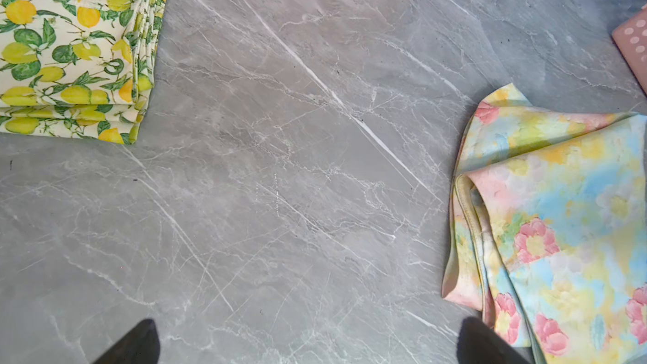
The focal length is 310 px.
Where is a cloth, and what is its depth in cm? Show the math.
Pixel: (547, 263)
Edges: (451, 229), (646, 248)
Size in the image = sqrt((646 - 451)^2 + (248 - 229)^2) = 196 px
Actual size: about 21.6 cm
Depth = focal length * actual size / size in the image = 310 * 21.6 / 196 = 34.2 cm
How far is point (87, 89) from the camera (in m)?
0.278
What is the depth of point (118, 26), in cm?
31.0
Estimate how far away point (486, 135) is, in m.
0.360
